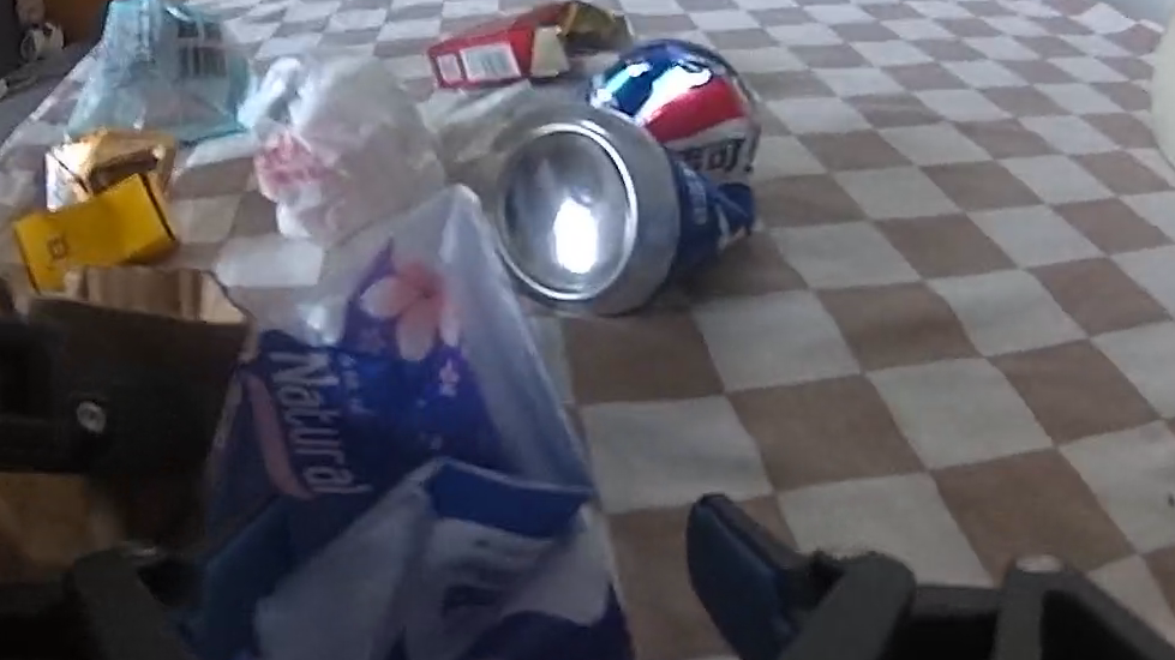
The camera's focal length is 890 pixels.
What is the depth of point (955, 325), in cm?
23.9
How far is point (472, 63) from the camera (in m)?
0.428
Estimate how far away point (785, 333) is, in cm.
24.4
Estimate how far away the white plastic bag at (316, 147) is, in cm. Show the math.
Real size ~ 4.6 cm
Opposite edges: (257, 177), (412, 101)
Size in the image = sqrt((412 - 257)**2 + (177 - 101)**2) = 173 px
Depth = focal length * real size / size in the image = 890 * 4.6 / 173 = 23.7 cm
